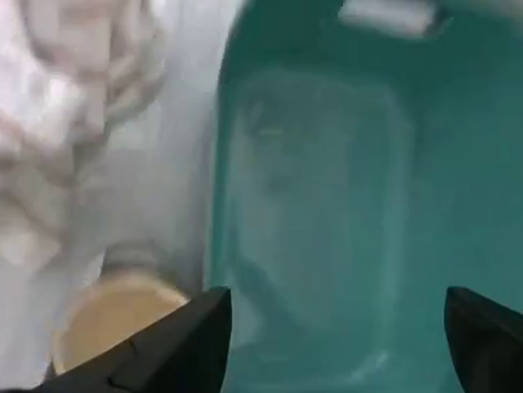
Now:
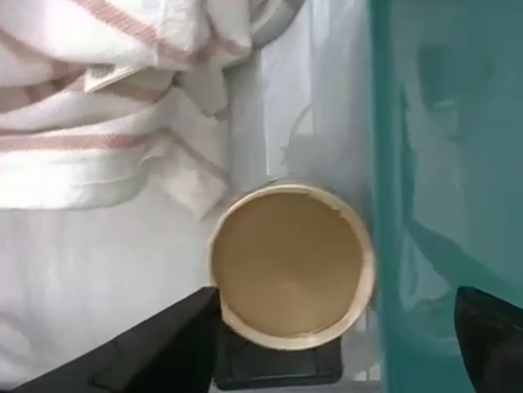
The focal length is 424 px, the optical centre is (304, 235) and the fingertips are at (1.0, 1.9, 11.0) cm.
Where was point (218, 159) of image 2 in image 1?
[57, 222]
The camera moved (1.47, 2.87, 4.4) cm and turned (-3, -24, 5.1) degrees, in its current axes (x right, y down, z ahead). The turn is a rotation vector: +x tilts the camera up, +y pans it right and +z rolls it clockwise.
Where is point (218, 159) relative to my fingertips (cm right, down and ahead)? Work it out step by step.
Match in image 1: (57, 222)
Lens distortion: small
Without the rotation = (57, 222) rotated by (3, 24, -5.1) degrees = (256, 214)
Parallax in y = 214 - 159 = 55 px
Pixels from centre = 214 - 235 = -21 px
Depth = (focal length * move down - pixels from centre * move ahead) / parallax = (424 * 2.87 - (-21) * 4.4) / 55 = (1216.88 - (-92.4)) / 55 = 1309.28 / 55 = 23.8 cm
Right of the camera = (x - centre x) * depth / focal length = (218 - 304) * 23.8 / 424 = -4.8 cm
Down from the camera = (y - centre y) * depth / focal length = (159 - 235) * 23.8 / 424 = -4.3 cm
Offset = (right, down, depth) - fingertips = (-4.8, -4.3, 23.8) - (1.0, 1.9, 11.0) = (-5.8, -6.2, 12.8) cm
Would closing now pinch that exact spot? no
